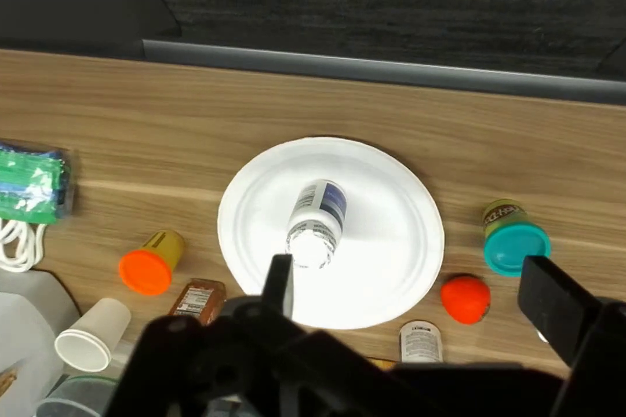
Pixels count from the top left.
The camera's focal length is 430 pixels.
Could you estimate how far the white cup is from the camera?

around 0.470m

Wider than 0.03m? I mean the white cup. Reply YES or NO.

YES

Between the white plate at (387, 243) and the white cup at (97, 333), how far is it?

around 0.333m

